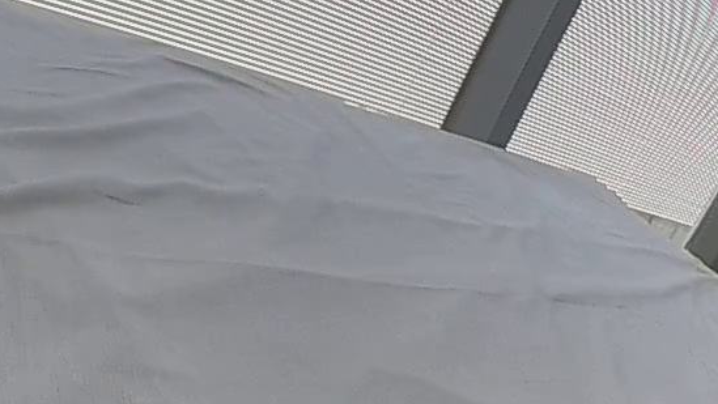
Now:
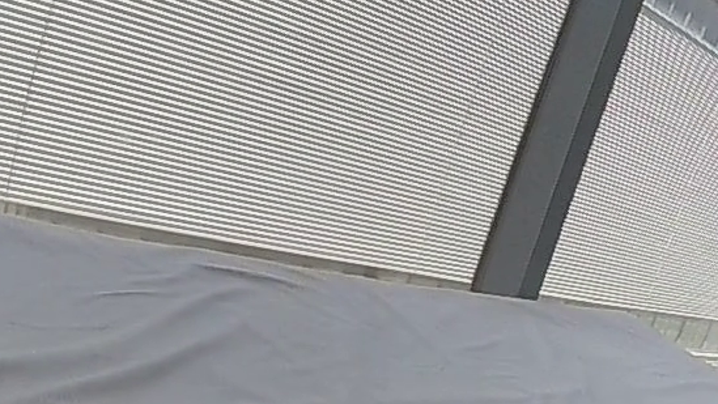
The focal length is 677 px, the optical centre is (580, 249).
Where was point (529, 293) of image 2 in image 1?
[494, 145]
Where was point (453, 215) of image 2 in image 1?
[425, 69]
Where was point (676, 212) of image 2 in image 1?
[656, 97]
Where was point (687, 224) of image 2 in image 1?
[665, 111]
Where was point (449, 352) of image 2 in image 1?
[406, 183]
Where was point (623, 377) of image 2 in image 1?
[579, 239]
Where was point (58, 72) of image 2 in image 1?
out of view
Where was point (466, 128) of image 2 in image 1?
out of view
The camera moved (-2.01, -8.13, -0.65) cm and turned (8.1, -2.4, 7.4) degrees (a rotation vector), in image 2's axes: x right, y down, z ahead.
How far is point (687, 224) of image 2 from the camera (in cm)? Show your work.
Match in image 1: (665, 111)
Lens distortion: small
Corrected for the turn = (665, 111) rotated by (-8.1, 2.4, -7.4) degrees = (680, 196)
Shift in y = 196 − 224 = -28 px
Pixels from centre = 196 − 249 = -53 px
Depth = (focal length × move down − pixels from centre × move ahead) / shift = (677 × (-8.13) − (-53) × (-0.65)) / (-28) = (-5504.01 − 34.45) / (-28) = -5538.46 / (-28) = 197.8 cm
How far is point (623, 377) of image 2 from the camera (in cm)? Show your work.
Match in image 1: (579, 239)
Lens distortion: small
Corrected for the turn = (579, 239) rotated by (-8.1, 2.4, -7.4) degrees = (612, 333)
Shift in y = 333 − 377 = -44 px
Pixels from centre = 333 − 249 = 84 px
Depth = (focal length × move down − pixels from centre × move ahead) / shift = (677 × (-8.13) − 84 × (-0.65)) / (-44) = (-5504.01 − (-54.6)) / (-44) = -5449.41 / (-44) = 123.9 cm
